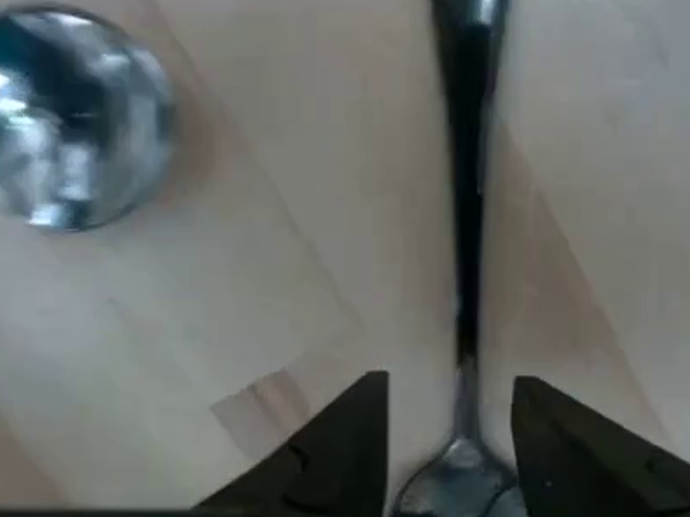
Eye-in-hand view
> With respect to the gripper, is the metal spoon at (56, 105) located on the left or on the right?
Pretty sure it's left.
